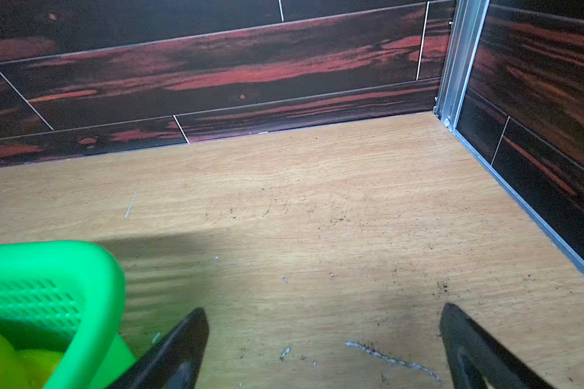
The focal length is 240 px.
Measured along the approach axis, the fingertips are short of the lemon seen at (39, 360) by 2.5cm.
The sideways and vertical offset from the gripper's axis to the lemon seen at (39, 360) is 17.4cm to the left and 7.1cm down.
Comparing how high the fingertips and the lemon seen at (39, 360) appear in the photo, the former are higher.
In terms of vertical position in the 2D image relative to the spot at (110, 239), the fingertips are further down.
